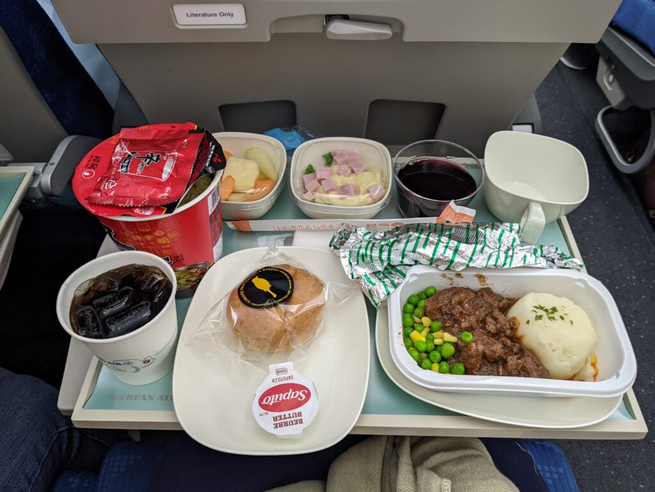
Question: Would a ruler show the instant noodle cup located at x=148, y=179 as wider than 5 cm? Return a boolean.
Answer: True

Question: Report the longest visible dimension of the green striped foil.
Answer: 18.5 cm.

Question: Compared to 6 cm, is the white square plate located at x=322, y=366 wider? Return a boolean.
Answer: True

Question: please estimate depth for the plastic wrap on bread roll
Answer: 40.1 cm.

